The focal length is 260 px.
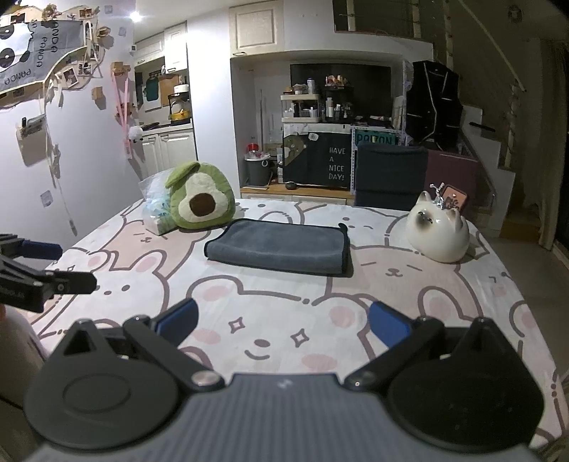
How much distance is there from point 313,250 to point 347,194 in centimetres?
183.8

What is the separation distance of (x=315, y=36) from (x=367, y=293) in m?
2.05

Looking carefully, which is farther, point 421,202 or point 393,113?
point 393,113

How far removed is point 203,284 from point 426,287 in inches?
16.99

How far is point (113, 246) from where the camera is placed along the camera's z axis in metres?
0.63

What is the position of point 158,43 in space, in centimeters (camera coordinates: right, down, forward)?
(-129.6, -203.2, 190.9)

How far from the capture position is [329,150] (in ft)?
7.14

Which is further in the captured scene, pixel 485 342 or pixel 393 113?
pixel 393 113

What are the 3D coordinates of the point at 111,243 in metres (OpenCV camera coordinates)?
(-0.499, 0.006, 0.645)

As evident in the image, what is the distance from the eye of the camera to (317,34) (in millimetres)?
1588

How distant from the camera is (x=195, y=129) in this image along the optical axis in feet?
7.44

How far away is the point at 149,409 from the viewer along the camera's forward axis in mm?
41

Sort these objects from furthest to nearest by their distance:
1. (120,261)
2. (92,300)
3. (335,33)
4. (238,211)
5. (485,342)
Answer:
1. (335,33)
2. (238,211)
3. (120,261)
4. (92,300)
5. (485,342)

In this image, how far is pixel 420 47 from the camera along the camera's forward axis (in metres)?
1.42

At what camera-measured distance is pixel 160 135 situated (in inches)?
94.27

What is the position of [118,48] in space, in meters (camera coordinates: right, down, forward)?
(-0.839, -0.975, 0.861)

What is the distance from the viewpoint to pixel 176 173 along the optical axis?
25.85 inches

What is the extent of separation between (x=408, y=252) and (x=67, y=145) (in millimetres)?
1303

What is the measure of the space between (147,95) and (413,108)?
3.01 meters

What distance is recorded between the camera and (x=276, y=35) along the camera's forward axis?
1.65 m

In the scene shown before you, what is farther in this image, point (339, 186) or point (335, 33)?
point (339, 186)

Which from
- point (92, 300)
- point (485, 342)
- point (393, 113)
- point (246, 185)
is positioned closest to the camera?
point (485, 342)

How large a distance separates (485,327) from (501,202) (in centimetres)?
265.6
